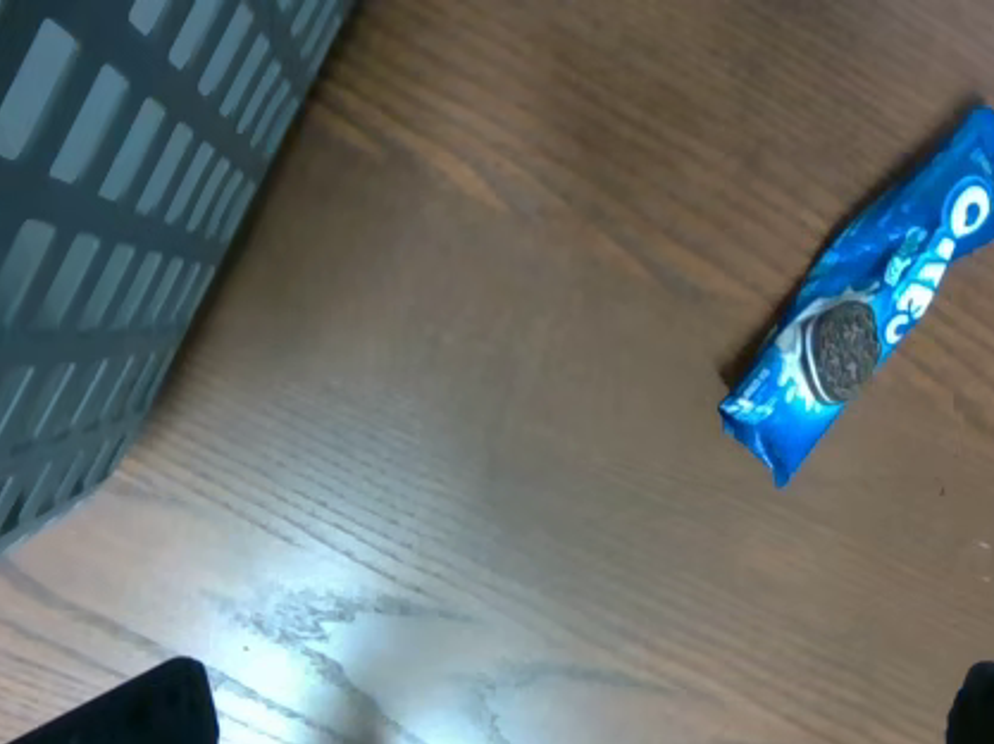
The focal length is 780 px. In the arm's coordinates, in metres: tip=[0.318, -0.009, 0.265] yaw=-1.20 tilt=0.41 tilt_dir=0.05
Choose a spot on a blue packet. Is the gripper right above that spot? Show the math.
Blue packet: at (957, 206)
Going straight down, the gripper lands at: (496, 463)
Error right in the image: about 0.201 m
Error up in the image: about 0.118 m
Image right, in the arm's axes = (cos(yaw), sin(yaw)) = (cos(-1.20), sin(-1.20)) = (0.362, -0.932)
Image up, in the arm's axes = (-sin(yaw), cos(yaw)) = (0.932, 0.362)
Move = error right * image right + error up * image up = 0.201 * (0.362, -0.932) + 0.118 * (0.932, 0.362) = (0.183, -0.145) m
Goal = tip + move = (0.318, -0.009) + (0.183, -0.145) = (0.501, -0.154) m
Distance to move = sqrt(0.183^2 + (-0.145)^2) = 0.233 m
Lined up (within 0.02 m)? 0.233 >= 0.02, so no
